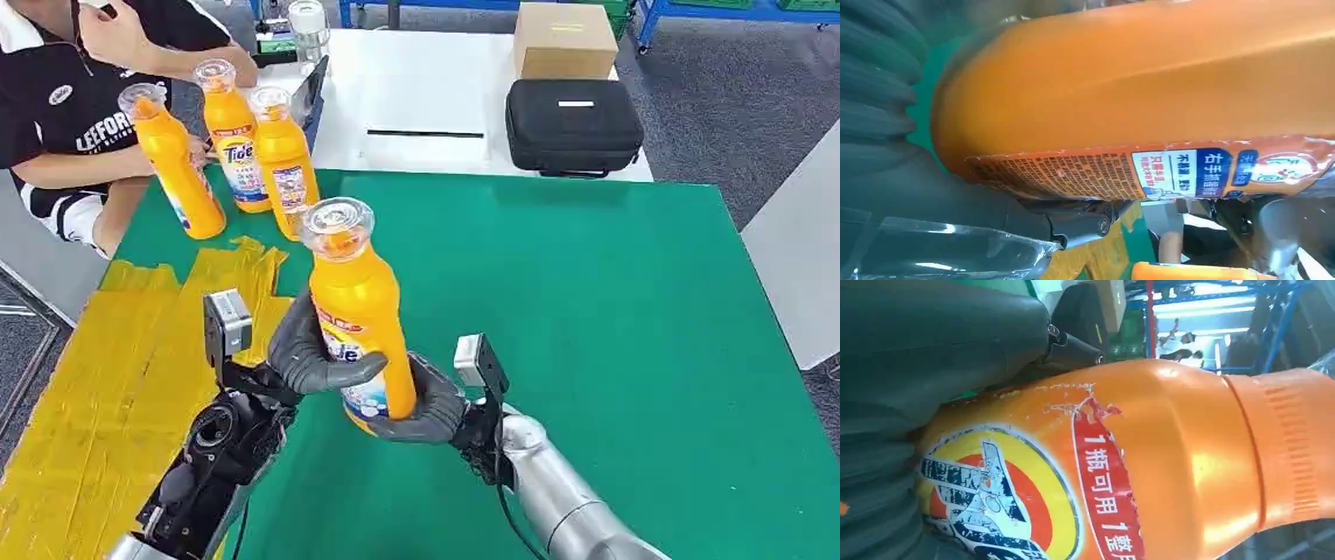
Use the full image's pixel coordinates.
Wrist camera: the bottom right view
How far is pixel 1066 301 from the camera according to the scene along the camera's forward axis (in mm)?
672

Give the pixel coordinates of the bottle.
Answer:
(1167, 473)

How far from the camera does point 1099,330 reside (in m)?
0.769

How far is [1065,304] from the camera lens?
26.34 inches

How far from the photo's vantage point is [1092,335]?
71.5 centimetres
